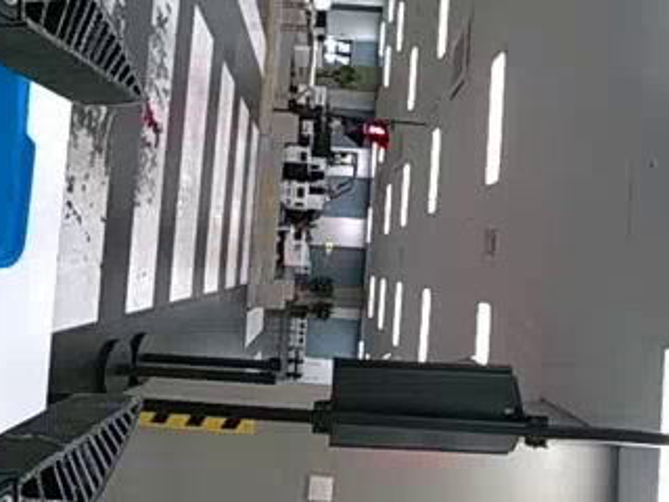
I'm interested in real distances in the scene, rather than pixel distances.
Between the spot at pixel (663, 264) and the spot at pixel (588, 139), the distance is 1.0 m.
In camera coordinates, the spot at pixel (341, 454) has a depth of 2.3 m.
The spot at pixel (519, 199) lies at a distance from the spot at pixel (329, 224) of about 8.8 m.
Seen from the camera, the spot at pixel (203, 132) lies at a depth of 3.7 m.
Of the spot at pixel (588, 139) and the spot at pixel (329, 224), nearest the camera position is the spot at pixel (588, 139).
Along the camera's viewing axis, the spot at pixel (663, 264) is 2.1 m out.
